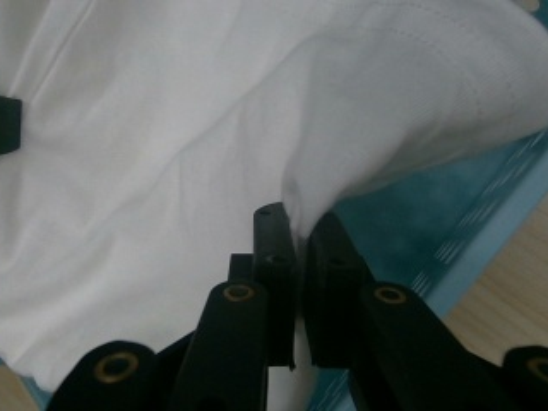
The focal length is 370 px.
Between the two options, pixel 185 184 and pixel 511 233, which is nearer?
pixel 511 233

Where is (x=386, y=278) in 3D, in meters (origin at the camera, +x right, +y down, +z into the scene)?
(0.053, 0.035, 0.180)

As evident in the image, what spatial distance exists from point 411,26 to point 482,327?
13.2cm

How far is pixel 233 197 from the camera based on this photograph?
133 millimetres

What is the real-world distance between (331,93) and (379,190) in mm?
89

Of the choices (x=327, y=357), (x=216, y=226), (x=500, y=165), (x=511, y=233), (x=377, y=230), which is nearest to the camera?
(x=327, y=357)

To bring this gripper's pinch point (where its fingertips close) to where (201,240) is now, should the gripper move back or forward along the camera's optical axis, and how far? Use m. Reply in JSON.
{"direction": "forward", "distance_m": 0.027}

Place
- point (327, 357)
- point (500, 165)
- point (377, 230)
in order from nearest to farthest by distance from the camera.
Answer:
1. point (327, 357)
2. point (500, 165)
3. point (377, 230)

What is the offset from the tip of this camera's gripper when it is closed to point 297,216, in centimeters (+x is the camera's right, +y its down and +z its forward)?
(0.3, -0.6, -1.5)

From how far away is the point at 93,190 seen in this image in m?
0.157

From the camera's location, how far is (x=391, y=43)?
10.2 centimetres

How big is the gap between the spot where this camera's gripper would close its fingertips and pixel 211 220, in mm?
37

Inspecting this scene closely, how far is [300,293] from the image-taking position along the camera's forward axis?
3.53 inches

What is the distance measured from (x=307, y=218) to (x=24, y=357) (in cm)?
14.4

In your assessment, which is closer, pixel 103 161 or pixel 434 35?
pixel 434 35

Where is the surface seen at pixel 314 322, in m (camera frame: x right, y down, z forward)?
(0.008, 0.024, 0.078)

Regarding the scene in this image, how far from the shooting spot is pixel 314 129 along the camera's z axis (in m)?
0.105

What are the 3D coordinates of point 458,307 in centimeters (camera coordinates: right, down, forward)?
(8.2, 4.6, 17.1)

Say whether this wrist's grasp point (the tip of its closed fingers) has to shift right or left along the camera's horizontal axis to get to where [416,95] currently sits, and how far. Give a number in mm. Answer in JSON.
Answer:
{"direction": "right", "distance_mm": 32}

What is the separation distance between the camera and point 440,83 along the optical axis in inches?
3.63

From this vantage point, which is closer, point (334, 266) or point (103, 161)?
point (334, 266)

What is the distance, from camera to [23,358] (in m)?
0.154

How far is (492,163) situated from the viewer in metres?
0.170

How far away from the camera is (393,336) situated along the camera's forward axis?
0.188 ft

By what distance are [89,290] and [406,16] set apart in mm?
149

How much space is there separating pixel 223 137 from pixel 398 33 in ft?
0.224

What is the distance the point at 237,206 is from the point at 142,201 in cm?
4.6
